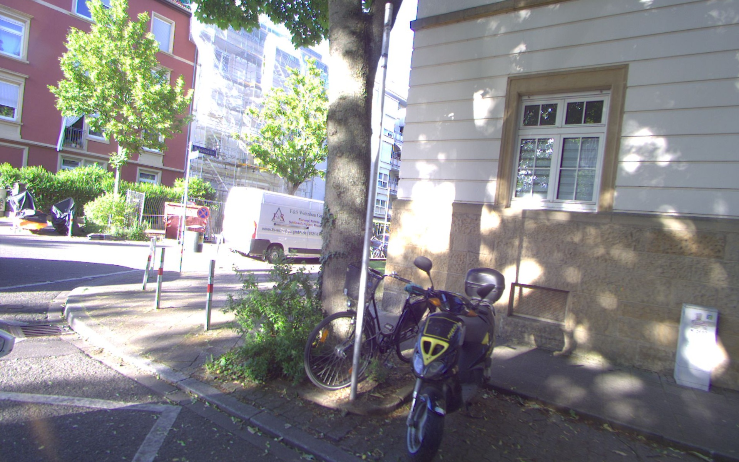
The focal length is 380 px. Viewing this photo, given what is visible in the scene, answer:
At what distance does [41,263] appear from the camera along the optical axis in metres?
8.58

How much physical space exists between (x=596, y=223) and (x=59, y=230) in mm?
17929

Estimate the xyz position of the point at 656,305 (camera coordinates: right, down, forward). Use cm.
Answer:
(370, 79, 493)

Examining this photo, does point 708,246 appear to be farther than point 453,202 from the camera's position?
No

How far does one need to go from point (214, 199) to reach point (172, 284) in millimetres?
18894

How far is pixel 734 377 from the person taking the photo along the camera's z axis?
14.8ft

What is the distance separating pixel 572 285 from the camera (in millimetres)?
5408

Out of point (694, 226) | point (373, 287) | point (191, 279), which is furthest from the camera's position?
point (191, 279)

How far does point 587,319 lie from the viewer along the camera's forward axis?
5306 mm

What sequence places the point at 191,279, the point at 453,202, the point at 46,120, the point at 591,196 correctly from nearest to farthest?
the point at 591,196, the point at 453,202, the point at 191,279, the point at 46,120

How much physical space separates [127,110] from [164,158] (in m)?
11.8

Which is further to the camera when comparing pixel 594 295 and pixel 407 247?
pixel 407 247

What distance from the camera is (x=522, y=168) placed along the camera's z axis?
609 centimetres

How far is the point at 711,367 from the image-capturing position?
4.43 metres

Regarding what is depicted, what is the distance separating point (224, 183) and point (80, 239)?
15.7 m

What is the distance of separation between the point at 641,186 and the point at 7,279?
34.2ft

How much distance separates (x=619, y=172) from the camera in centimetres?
520

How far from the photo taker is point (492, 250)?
19.6ft

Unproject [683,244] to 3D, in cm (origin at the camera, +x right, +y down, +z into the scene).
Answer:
(395, 4, 480)

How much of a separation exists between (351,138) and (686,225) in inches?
171

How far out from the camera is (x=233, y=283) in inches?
328

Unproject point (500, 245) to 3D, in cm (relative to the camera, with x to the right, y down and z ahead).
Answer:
(203, 6, 594)
